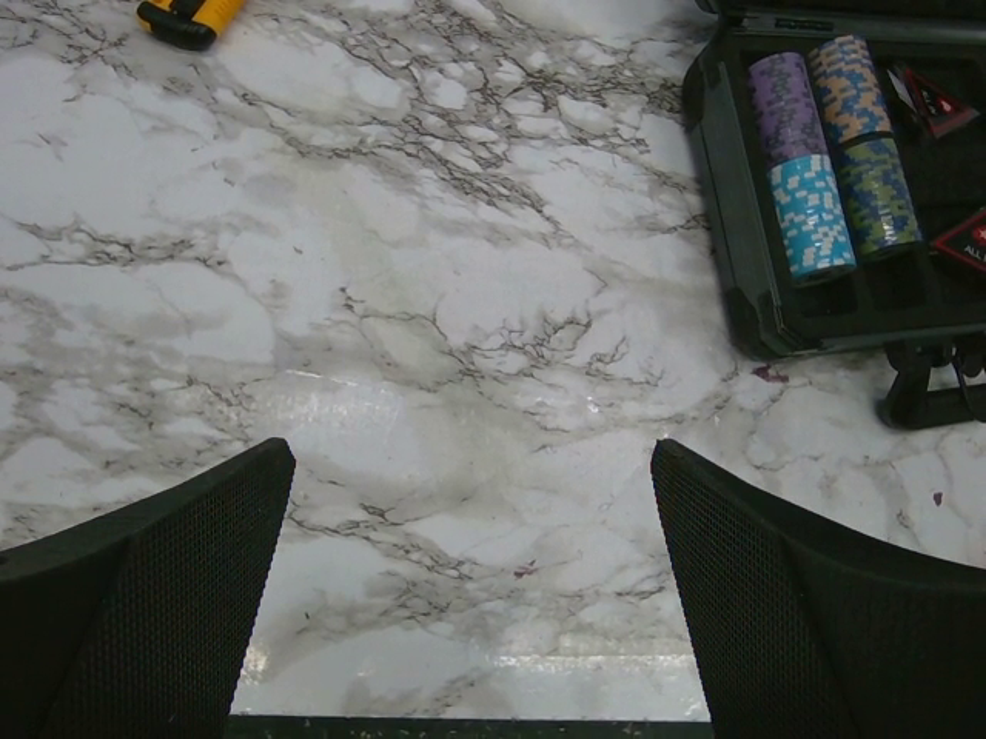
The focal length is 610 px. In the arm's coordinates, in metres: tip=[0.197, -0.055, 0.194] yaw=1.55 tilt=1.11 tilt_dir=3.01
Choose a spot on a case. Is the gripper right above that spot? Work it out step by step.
Case: at (915, 307)
Going straight down, the gripper lands at: (406, 486)
Error right in the picture ≈ 0.301 m
Error up in the picture ≈ 0.109 m
Picture right, in the arm's axes = (cos(yaw), sin(yaw)) = (cos(1.55), sin(1.55)) = (0.021, 1.000)
Picture up, in the arm's axes = (-sin(yaw), cos(yaw)) = (-1.000, 0.021)
Move = error right × picture right + error up × picture up = 0.301 × (0.021, 1.000) + 0.109 × (-1.000, 0.021) = (-0.103, 0.303) m
Goal = tip + move = (0.197, -0.055) + (-0.103, 0.303) = (0.094, 0.248) m
Distance to move = √((-0.103)² + 0.303²) = 0.320 m
Lined up (within 0.02 m)? 0.320 ≥ 0.02, so no
